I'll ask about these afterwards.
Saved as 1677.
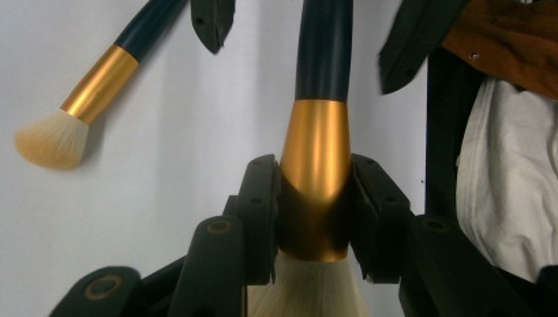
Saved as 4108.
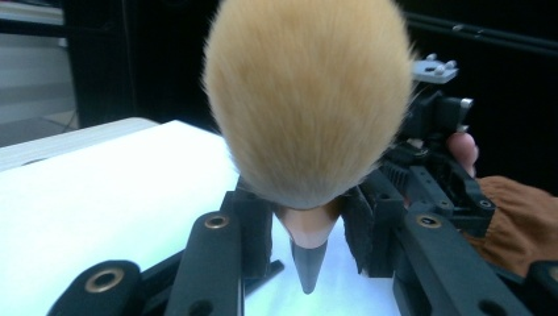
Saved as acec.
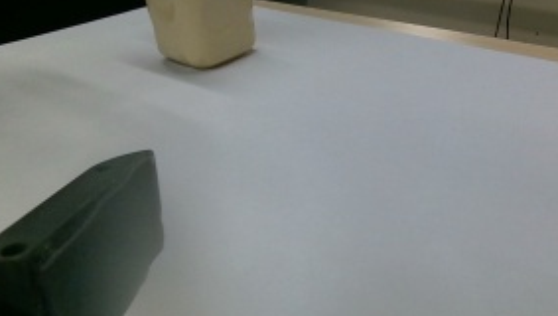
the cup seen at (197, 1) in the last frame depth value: 381 millimetres.
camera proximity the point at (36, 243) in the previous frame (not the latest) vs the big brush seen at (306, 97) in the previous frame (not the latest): The big brush seen at (306, 97) in the previous frame (not the latest).
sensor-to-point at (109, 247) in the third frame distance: 76 millimetres.
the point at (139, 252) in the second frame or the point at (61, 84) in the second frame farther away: The point at (61, 84) in the second frame.
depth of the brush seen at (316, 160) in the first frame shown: 76 millimetres.
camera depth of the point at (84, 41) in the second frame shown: 1102 millimetres.
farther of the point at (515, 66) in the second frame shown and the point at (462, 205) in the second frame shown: The point at (515, 66) in the second frame shown.
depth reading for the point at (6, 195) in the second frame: 299 millimetres.
